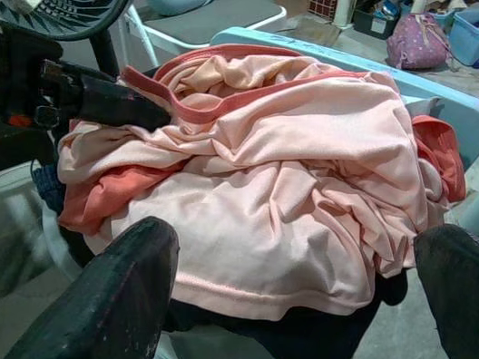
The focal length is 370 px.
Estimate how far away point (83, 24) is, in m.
0.595
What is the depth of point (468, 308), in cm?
7.8
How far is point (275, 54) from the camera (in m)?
0.355
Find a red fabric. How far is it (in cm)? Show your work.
Pixel: (436, 140)
Edge pixels: (431, 117), (449, 200)
Size in the image = sqrt((449 - 431)^2 + (200 - 117)^2) = 85 px
Actual size: about 8.3 cm
Depth = focal length * actual size / size in the image = 370 * 8.3 / 85 = 36.1 cm
